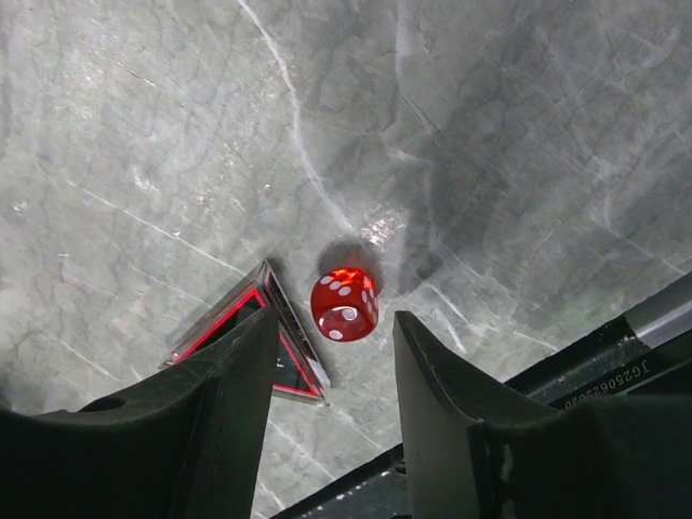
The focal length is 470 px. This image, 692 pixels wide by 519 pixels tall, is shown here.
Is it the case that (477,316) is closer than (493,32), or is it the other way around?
(493,32)

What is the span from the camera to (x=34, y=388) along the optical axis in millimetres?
227

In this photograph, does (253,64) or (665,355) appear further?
(665,355)

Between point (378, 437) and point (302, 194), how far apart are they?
0.129 m

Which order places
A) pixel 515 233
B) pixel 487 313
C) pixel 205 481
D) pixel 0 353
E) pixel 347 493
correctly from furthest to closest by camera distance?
pixel 347 493 → pixel 0 353 → pixel 487 313 → pixel 515 233 → pixel 205 481

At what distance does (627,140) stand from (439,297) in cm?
7.2

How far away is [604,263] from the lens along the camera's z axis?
0.462 feet

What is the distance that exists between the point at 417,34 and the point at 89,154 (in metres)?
0.101

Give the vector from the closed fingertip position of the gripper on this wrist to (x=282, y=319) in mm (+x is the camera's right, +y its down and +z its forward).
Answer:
(-18, 3, 15)

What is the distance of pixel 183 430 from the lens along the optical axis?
67mm

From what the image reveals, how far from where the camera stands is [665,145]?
117 millimetres

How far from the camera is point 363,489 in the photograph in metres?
0.246

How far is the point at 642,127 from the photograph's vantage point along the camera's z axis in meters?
0.115

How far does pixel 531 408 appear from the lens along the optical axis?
70mm

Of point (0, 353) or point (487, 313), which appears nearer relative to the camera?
point (487, 313)

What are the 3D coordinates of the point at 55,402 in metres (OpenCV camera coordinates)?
(-0.144, 0.071, 0.233)

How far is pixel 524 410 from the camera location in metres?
0.068

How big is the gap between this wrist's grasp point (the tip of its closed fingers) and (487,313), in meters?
0.053

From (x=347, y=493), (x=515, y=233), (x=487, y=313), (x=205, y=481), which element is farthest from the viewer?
(x=347, y=493)

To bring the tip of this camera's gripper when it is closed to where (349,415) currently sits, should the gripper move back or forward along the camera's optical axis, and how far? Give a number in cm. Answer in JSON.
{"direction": "forward", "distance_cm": 5.8}

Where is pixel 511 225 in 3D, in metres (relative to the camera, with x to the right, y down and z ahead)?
(0.049, -0.010, 0.137)

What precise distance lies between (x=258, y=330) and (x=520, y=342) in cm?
9.7

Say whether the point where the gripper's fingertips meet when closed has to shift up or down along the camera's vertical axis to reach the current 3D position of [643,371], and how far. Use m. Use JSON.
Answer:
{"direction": "down", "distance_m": 0.021}

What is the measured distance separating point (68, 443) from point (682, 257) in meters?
0.157

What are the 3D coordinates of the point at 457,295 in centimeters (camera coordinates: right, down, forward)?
(3.7, 1.2, 15.6)

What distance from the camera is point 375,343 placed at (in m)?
0.176

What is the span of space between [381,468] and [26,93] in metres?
0.213
